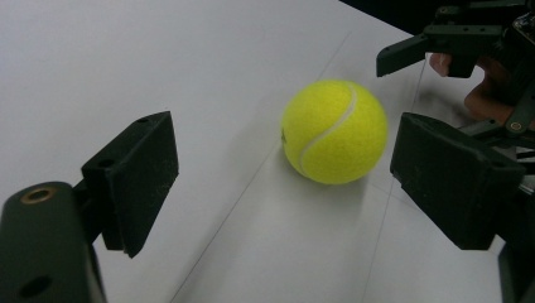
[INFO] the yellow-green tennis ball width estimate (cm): 6
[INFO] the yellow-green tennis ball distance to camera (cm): 15
